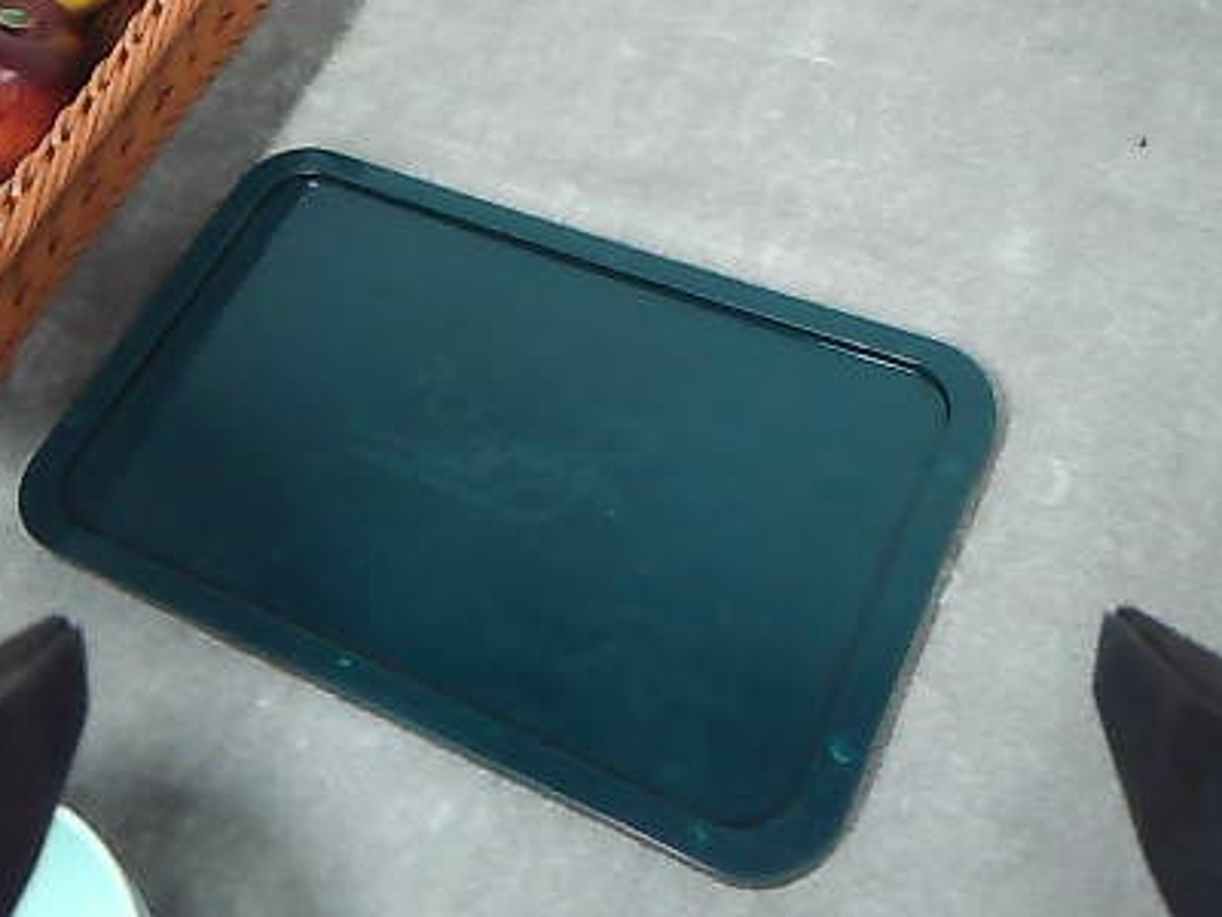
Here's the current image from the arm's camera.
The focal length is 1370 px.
Q: the dark green tray, width
Measure in centimetres.
A: About 16.2 centimeters
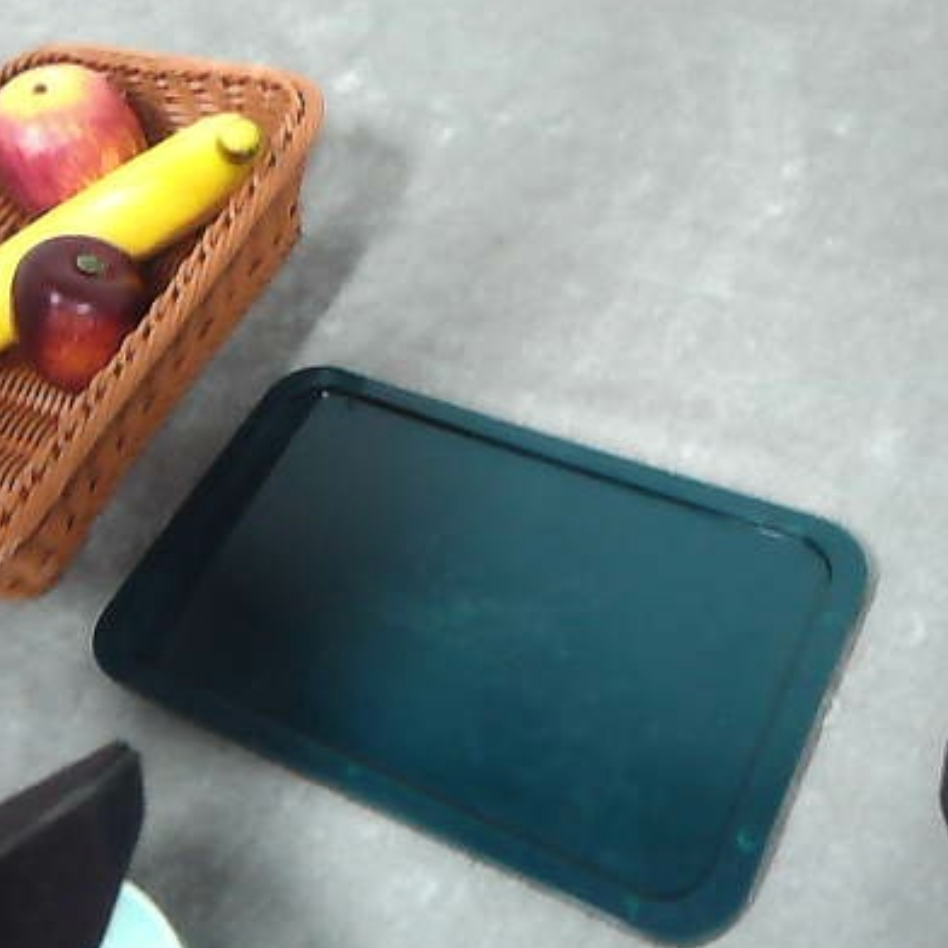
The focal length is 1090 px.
Q: the dark tray, width
Measure in centimetres.
A: About 16.1 centimeters
